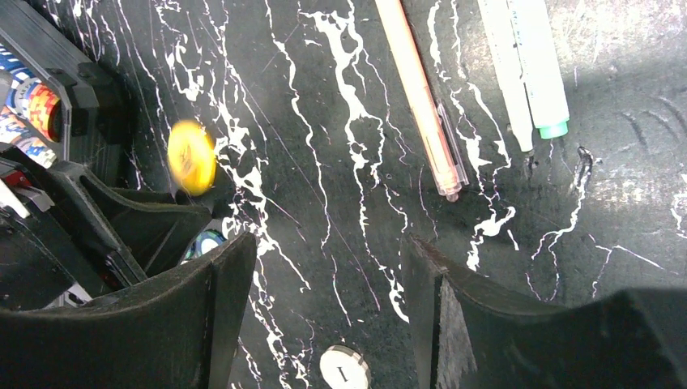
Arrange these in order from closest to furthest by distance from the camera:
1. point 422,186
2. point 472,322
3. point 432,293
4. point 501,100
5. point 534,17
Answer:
point 472,322
point 432,293
point 534,17
point 501,100
point 422,186

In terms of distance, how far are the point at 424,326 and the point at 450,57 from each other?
0.412 feet

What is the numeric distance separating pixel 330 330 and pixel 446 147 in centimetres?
16.1

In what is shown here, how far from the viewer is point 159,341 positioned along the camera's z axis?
0.236 feet

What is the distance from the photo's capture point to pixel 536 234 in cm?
17.0

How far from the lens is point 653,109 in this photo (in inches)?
5.35

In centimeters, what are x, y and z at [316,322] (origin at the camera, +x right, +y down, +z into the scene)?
(-2.1, 9.4, 26.3)

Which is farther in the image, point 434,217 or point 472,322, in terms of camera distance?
point 434,217

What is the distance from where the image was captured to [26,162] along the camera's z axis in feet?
0.638

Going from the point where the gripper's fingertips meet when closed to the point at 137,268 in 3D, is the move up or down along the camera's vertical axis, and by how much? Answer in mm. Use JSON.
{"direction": "down", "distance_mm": 24}

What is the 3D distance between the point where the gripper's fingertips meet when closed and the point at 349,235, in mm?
77

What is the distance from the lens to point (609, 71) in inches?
5.49

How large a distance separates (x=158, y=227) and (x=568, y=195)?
0.791 feet

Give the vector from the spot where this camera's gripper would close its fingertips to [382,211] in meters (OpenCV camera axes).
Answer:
(0.031, -0.009, 0.060)

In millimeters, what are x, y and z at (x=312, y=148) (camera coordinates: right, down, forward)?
(-20, -31, 221)

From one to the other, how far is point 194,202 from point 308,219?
0.117m

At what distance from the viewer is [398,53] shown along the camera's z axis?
17.0 centimetres

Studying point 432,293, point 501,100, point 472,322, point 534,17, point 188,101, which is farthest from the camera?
point 188,101

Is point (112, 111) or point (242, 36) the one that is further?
point (112, 111)

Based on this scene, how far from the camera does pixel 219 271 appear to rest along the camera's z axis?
0.106 metres

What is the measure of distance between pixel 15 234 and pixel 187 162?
0.118m

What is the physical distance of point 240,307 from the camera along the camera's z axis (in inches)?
5.01

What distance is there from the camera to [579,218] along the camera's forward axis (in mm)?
159

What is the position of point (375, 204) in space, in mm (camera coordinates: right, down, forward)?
(19, 4, 210)

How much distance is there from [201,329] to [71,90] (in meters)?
0.255

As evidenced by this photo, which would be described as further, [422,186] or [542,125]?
[422,186]

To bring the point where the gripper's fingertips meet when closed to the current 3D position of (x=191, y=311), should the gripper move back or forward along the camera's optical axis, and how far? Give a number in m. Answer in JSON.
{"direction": "back", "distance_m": 0.062}
